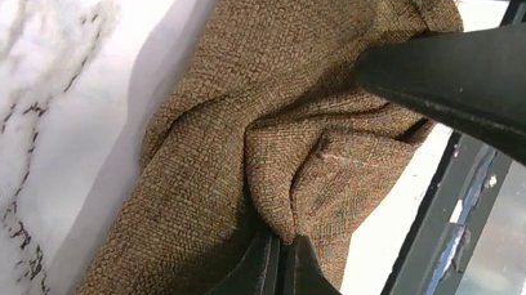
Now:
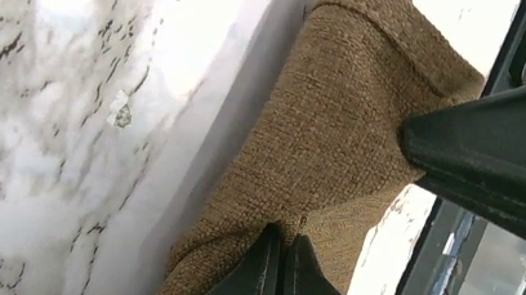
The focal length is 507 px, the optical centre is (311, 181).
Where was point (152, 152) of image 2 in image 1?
[104, 28]
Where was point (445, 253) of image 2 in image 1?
[452, 221]
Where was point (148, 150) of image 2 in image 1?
[99, 24]
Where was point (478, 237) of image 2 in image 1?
[489, 207]
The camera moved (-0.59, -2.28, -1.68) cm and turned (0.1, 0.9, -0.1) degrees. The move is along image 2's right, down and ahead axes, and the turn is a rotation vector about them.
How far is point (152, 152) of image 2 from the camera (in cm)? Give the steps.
Match in image 1: (104, 28)
Lens distortion: small
Without the rotation = (104, 28) rotated by (-0.1, -0.9, 0.1) degrees = (95, 28)
Shift in y = 28 - 152 = -124 px
Pixels from centre = 28 - 181 = -153 px
Depth = (focal length · move down - pixels from centre · move ahead) / shift = (507 · (-2.28) - (-153) · (-1.68)) / (-124) = (-1155.96 - 257.04) / (-124) = -1413 / (-124) = 11.4 cm
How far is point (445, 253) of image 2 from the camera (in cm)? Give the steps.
Match in image 1: (452, 221)
Lens distortion: small
Without the rotation = (452, 221) rotated by (-0.1, -0.9, 0.1) degrees = (443, 222)
Shift in y = 222 - 253 = -31 px
Pixels from centre = 222 - 181 = 41 px
Depth = (focal length · move down - pixels from centre · move ahead) / shift = (507 · (-2.28) - 41 · (-1.68)) / (-31) = (-1155.96 - (-68.88)) / (-31) = -1087.08 / (-31) = 35.1 cm
